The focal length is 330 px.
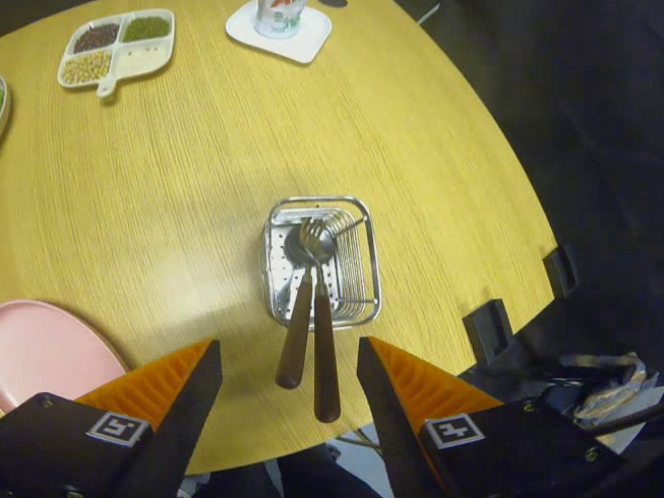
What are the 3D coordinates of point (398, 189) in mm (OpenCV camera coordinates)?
(76, -76, 369)

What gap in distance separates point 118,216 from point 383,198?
0.279 m

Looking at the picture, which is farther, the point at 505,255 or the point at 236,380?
the point at 505,255

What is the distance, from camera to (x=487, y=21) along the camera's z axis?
1.645 feet

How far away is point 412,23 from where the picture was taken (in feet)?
1.547

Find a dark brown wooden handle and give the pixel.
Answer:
(322, 316)

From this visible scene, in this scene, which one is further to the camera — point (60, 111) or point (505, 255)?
point (505, 255)

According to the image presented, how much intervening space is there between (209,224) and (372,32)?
17.37 inches

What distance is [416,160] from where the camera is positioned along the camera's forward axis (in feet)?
1.271

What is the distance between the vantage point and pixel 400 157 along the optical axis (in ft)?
1.250

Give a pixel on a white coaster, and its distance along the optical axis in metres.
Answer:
(301, 45), 0.374 metres

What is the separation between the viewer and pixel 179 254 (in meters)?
0.286

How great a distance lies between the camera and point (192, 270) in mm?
286

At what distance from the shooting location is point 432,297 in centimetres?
35.4

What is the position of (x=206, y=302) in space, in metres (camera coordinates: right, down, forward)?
(-0.112, 0.058, 0.284)

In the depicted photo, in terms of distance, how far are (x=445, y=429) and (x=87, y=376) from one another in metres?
0.303

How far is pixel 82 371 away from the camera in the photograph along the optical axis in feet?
0.735

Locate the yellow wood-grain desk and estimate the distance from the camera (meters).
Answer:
(169,174), 0.297 meters

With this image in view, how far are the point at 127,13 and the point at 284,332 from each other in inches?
22.01
